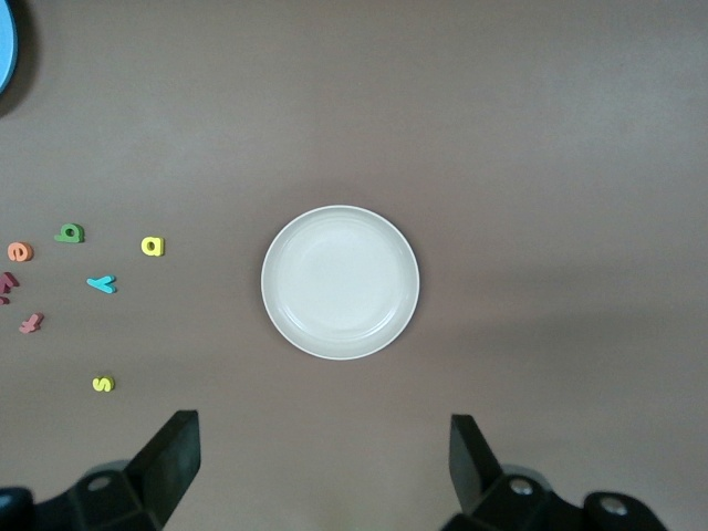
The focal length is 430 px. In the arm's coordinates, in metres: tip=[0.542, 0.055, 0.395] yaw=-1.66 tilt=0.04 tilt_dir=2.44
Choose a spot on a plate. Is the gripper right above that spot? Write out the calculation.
Plate: pixel (340, 279)
Where the gripper would land: (353, 266)
Gap right in the image ≈ -0.017 m
Gap up in the image ≈ -0.017 m
Image right, in the arm's axes = (cos(yaw), sin(yaw)) = (cos(-1.66), sin(-1.66)) = (-0.089, -0.996)
Image up, in the arm's axes = (-sin(yaw), cos(yaw)) = (0.996, -0.089)
Move = gap right × image right + gap up × image up = -0.017 × (-0.089, -0.996) + (-0.017) × (0.996, -0.089) = (-0.015, 0.018) m
New position = tip + move = (0.542, 0.055) + (-0.015, 0.018) = (0.527, 0.073) m
Distance to move = √((-0.015)² + 0.018²) = 0.023 m
Lined up (within 0.02 m)? 0.023 ≥ 0.02, so no
